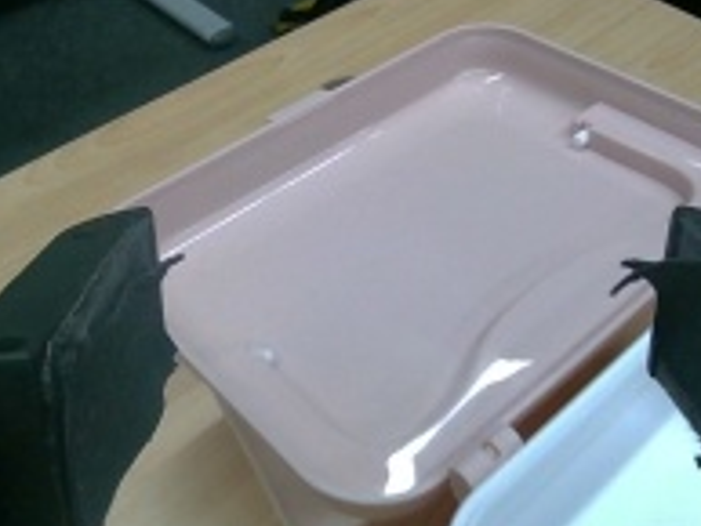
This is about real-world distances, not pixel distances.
The spot at (x=56, y=143) lies at a distance from the spot at (x=150, y=52) of about 317 millimeters.
Of the spot at (x=172, y=190) and the spot at (x=150, y=52), the camera is closer to the spot at (x=172, y=190).
The camera is separated from the spot at (x=659, y=201) by 303 millimeters.
From the lens, the spot at (x=85, y=121) is about 1545 millimeters away.
The estimated depth of the spot at (x=252, y=208) from the camera is 314 millimeters.
The distance between the lens and the spot at (x=56, y=143) is 1504 millimeters.
The camera is separated from the spot at (x=306, y=223) by 309 millimeters.
In the real scene, the spot at (x=85, y=121) and the spot at (x=306, y=223) are separated by 1358 millimeters, point to point.
